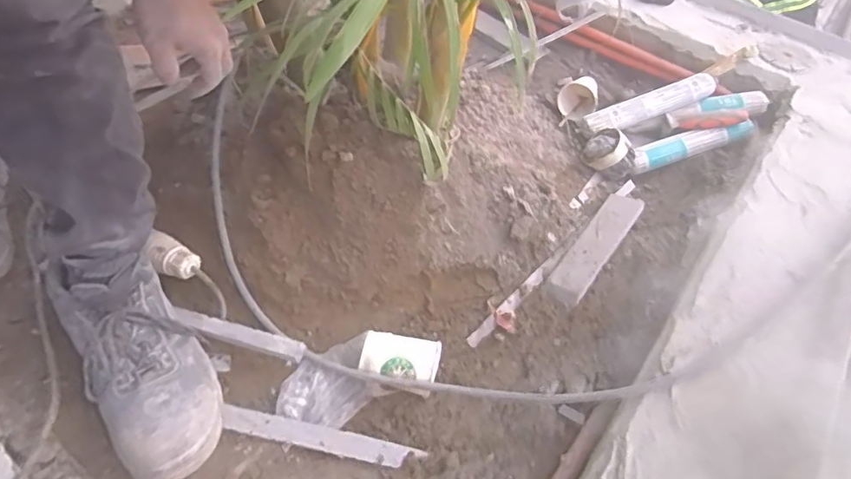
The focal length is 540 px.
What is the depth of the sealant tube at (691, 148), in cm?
103.7
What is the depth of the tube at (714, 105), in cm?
105.7
